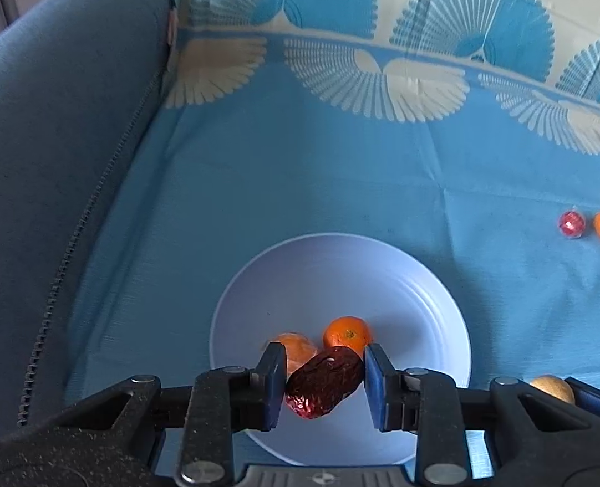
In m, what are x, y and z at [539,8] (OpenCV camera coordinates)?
(0.349, -0.356, 0.465)

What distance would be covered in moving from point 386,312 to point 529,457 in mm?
268

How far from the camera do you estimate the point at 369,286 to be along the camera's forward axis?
33.5cm

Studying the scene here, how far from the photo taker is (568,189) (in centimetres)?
43.2

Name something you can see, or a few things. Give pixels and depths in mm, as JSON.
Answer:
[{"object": "wrinkled dark red date", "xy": [325, 382], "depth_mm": 137}, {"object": "dark blue armrest", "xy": [18, 149], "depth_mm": 252}, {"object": "white plate", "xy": [395, 293], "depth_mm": 332}]

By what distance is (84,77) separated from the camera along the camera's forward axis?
0.326 metres

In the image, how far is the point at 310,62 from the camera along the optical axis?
1.740 feet

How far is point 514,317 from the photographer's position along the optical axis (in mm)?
329

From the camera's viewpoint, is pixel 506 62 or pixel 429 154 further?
pixel 506 62

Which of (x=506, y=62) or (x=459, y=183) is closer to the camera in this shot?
(x=459, y=183)

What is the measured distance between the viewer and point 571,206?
41.4 centimetres

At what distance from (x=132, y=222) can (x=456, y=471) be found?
35.7 centimetres

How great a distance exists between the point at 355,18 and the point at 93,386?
53.2 centimetres

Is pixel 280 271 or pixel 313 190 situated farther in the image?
pixel 313 190

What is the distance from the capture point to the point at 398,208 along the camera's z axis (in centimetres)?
40.0

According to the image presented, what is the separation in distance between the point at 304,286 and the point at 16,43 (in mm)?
361

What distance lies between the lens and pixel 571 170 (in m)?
0.454

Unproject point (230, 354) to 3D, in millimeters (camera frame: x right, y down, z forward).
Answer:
(-49, 78, 281)
